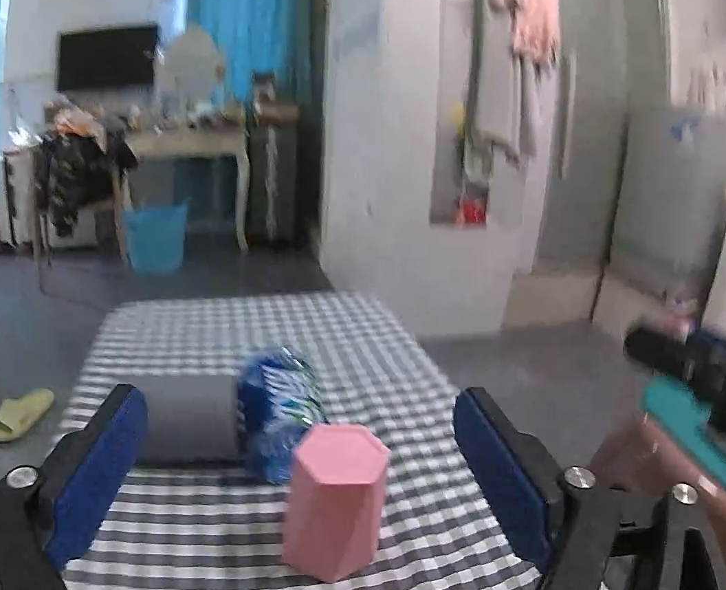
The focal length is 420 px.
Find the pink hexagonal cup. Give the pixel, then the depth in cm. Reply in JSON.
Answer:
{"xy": [336, 503], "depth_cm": 20.8}

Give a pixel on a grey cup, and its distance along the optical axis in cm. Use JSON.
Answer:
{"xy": [187, 419], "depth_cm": 28.5}

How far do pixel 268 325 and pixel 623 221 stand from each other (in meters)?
1.785

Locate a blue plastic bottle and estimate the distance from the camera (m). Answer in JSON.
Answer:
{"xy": [279, 419], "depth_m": 0.285}

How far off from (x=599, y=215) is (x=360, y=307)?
1585 mm

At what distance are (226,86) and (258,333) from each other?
2.427 metres

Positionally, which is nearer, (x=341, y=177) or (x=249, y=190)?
(x=341, y=177)

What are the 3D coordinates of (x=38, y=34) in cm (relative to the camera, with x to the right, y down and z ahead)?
(-215.9, -180.2, 183.9)

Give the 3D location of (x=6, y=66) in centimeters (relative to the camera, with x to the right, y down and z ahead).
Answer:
(-246.0, -163.0, 185.5)

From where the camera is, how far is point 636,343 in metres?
0.161

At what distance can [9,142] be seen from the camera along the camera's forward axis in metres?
2.070

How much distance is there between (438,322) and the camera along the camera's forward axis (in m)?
1.615

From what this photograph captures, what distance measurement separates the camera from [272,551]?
0.248 metres

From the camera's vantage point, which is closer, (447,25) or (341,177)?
(447,25)

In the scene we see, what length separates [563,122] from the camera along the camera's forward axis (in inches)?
58.12

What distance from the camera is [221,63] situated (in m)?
2.264

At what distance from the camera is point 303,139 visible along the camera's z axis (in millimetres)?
2463

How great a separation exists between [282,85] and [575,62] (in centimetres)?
184.2

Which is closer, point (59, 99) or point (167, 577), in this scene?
point (167, 577)

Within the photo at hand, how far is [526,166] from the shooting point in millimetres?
1486
